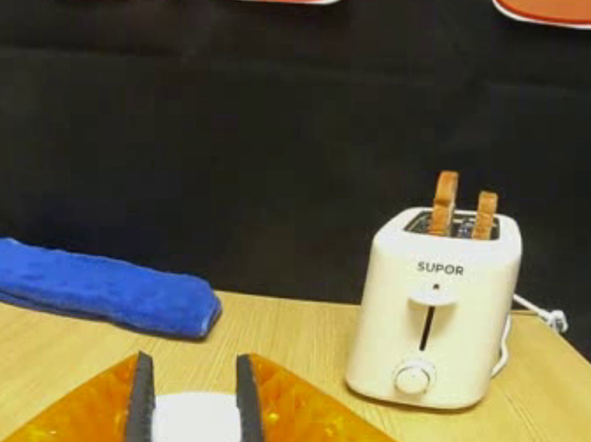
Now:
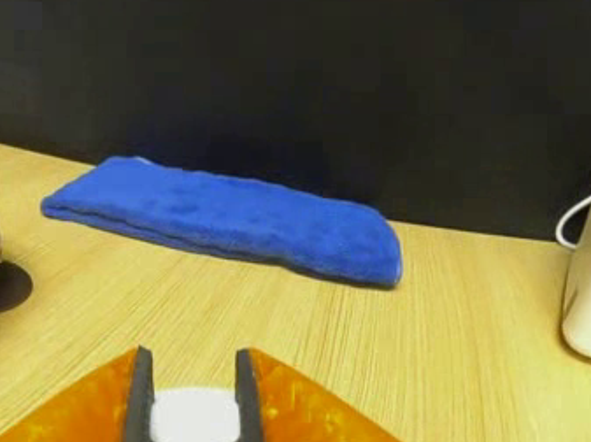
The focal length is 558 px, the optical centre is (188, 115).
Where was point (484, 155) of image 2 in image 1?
[294, 228]
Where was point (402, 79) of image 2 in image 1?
[213, 166]
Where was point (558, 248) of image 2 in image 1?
hidden
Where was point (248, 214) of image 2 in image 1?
[86, 282]
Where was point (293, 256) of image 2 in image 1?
[115, 314]
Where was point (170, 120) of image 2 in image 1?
[30, 204]
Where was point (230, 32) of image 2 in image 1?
[73, 129]
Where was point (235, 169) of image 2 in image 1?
[85, 246]
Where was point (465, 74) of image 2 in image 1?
[267, 159]
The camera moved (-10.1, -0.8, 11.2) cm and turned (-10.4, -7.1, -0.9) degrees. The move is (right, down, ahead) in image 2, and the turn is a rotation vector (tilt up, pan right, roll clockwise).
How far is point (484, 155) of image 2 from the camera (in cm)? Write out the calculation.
In image 1: (294, 228)
Lens distortion: too large to triangulate
Estimated depth: about 50.3 cm
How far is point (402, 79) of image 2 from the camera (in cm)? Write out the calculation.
In image 1: (213, 166)
Lens distortion: too large to triangulate
Estimated depth: about 51.5 cm
